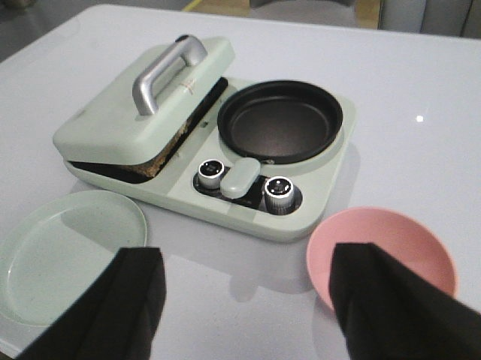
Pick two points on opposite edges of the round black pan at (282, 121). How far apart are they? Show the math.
Actual size ≈ 15.9 cm
Opposite edges: (218, 122), (341, 122)
Size in pixels = 341 − 218 = 123 px
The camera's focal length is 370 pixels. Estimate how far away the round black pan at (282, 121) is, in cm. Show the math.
Depth = focal length × actual size ÷ size in pixels = 370 × 15.9 ÷ 123 = 47.8 cm
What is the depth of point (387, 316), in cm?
8.2
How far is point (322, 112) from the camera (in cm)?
51.4
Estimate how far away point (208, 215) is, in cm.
42.5
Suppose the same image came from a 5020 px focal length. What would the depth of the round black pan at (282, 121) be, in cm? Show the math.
Depth = focal length × actual size ÷ size in pixels = 5020 × 15.9 ÷ 123 = 648.9 cm
